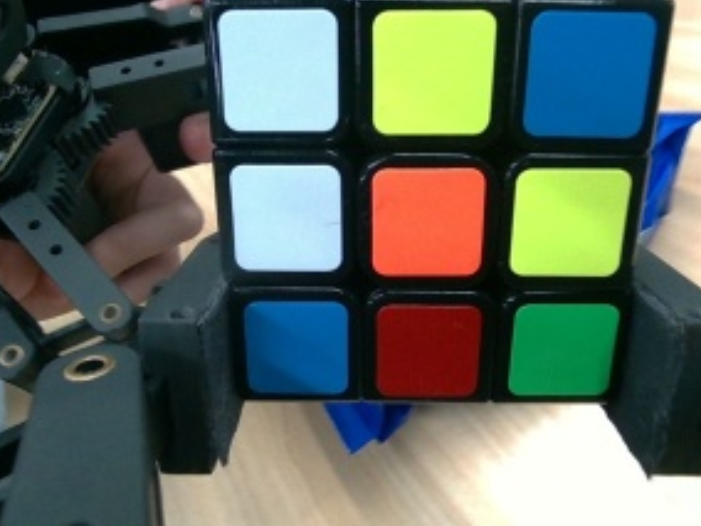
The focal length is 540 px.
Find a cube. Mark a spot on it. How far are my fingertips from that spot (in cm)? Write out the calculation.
Where the fingertips would meet: at (410, 261), depth ~ 11.2 cm
Cube: at (428, 198), depth ~ 7.5 cm
Forward = object depth - fingertip depth = 7.5 - 11.2 = -3.7 cm
Right of the fingertips ~ -0.1 cm
Down from the fingertips ~ -1.1 cm
Total distance = sqrt(forward**2 + right**2 + down**2) = sqrt((-3.7)**2 + (-0.1)**2 + (-1.1)**2) = 3.9 cm
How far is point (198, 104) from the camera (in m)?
0.168
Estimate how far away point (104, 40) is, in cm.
16.8
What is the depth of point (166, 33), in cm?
17.2
